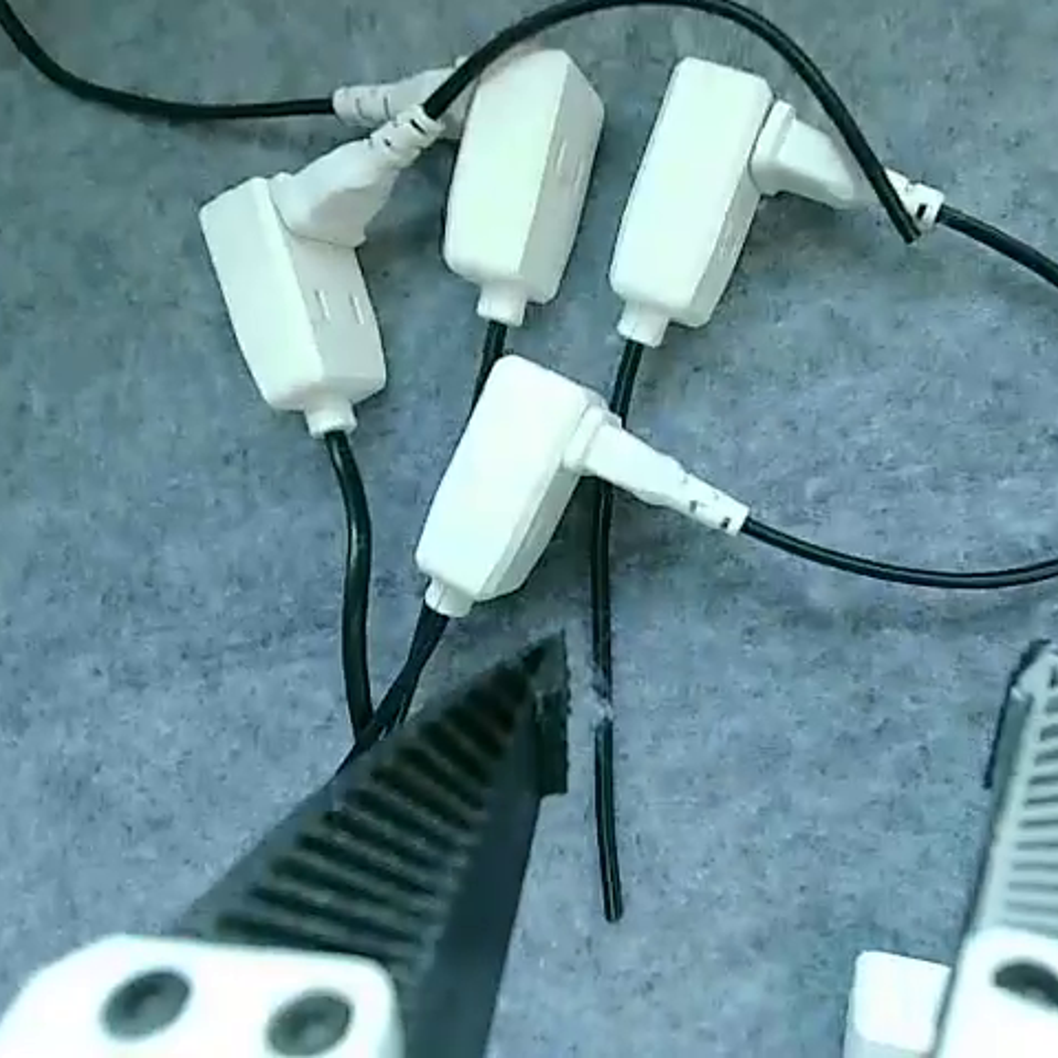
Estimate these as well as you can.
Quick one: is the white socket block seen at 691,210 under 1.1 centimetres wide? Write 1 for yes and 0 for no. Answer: 0
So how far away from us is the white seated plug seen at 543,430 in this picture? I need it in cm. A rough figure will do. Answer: about 20 centimetres
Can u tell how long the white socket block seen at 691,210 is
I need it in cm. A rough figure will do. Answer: about 6 centimetres
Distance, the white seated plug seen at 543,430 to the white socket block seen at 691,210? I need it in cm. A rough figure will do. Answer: about 5 centimetres
